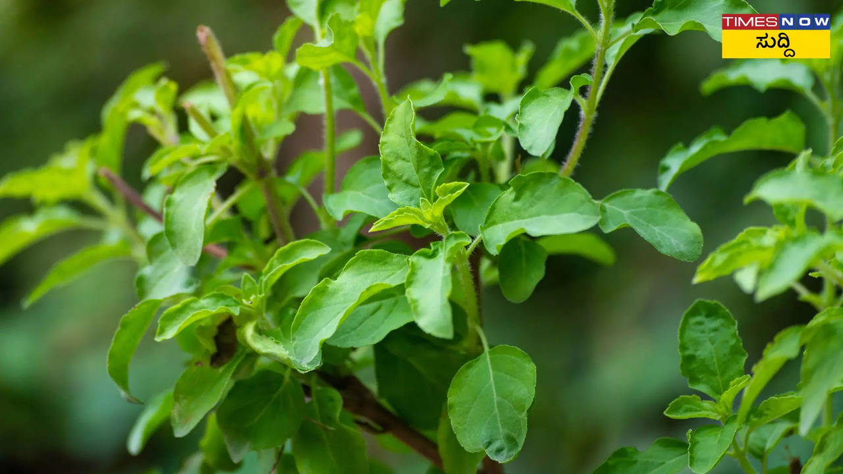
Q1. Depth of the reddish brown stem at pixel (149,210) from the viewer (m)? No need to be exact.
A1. approx. 0.34 m

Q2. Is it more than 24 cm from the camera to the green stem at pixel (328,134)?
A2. yes

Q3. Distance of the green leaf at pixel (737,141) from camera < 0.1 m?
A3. no

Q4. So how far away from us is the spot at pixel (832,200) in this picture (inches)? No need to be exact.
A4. approx. 8 in

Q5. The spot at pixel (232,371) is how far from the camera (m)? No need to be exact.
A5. approx. 0.27 m

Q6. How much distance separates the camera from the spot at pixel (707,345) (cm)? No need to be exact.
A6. approx. 27 cm

